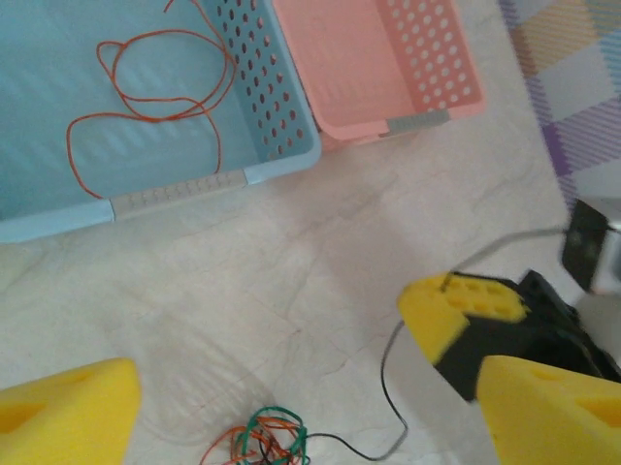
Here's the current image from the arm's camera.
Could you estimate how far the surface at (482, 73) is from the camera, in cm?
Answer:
Close to 52.7 centimeters.
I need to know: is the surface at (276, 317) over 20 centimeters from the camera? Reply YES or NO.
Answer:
YES
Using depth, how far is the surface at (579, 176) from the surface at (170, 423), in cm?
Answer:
Estimated: 67.5 centimeters.
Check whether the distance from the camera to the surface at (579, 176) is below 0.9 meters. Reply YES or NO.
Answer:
YES
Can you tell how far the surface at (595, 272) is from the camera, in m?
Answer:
I'd say 0.186 meters.
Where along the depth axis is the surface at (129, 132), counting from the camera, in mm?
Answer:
About 289 millimeters.
